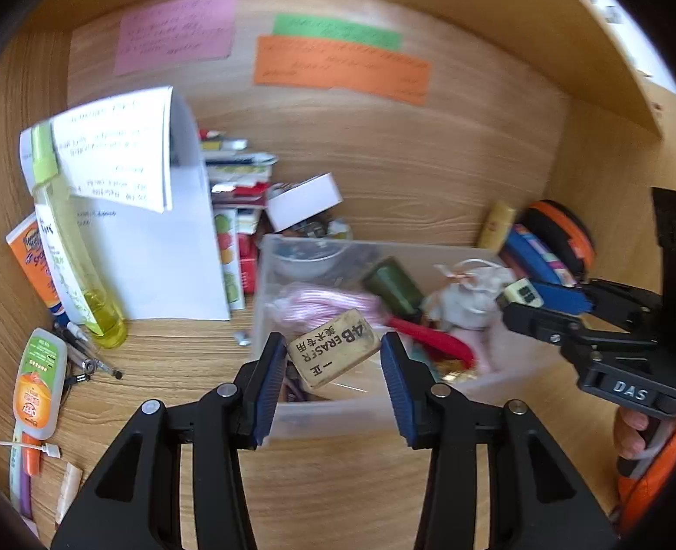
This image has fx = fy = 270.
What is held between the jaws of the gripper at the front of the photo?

A cream-coloured 4B eraser

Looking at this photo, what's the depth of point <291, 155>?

29.4 cm

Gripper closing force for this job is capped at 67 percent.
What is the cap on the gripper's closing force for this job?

The closing force is capped at 67 percent.

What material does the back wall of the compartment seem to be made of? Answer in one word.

Wood

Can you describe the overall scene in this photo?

A wooden compartment holds a translucent plastic bin filled with assorted small items, with bottles, papers and books to its left and colourful sticky notes on the back wall. A black gripper is in the foreground, and another black gripper reaches in from the right, with part of a person's hand visible beside it.

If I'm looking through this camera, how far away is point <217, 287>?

22.8 cm

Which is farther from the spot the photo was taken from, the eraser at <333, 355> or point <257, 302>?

point <257, 302>

